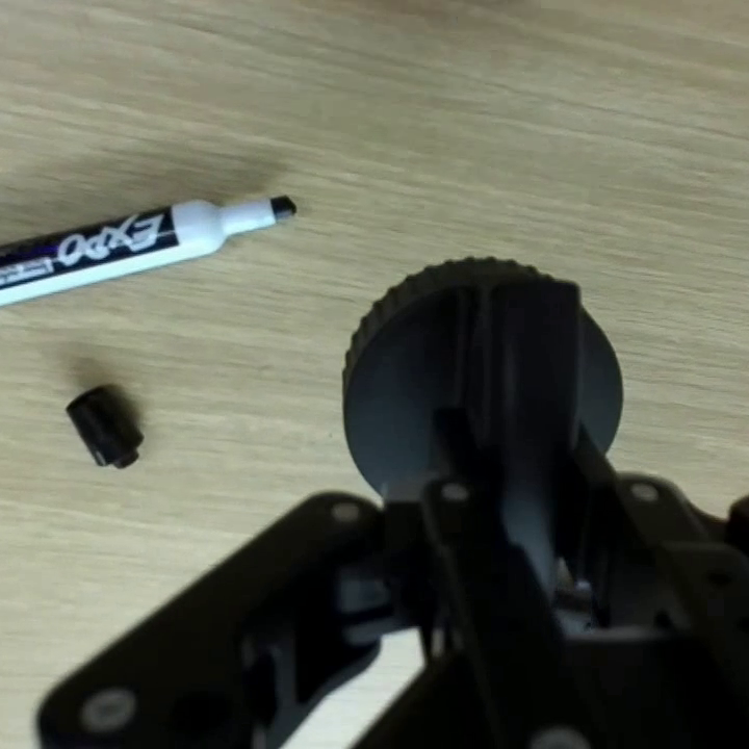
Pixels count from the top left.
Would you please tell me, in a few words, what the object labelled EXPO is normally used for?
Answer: Writing on whiteboards
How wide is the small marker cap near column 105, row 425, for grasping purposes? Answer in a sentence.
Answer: The breadth of the small marker cap near column 105, row 425 is about 2.3 cm.
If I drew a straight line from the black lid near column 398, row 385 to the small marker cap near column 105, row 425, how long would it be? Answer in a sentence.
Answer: The small marker cap near column 105, row 425 lies at a distance from the black lid near column 398, row 385 of about 14.0 cm.
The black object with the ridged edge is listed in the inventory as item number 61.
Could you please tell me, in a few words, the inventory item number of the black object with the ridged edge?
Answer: Item number 61
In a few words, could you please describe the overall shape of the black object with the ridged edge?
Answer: Round, like a disc
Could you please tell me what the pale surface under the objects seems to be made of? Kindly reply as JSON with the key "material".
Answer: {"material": "wood"}
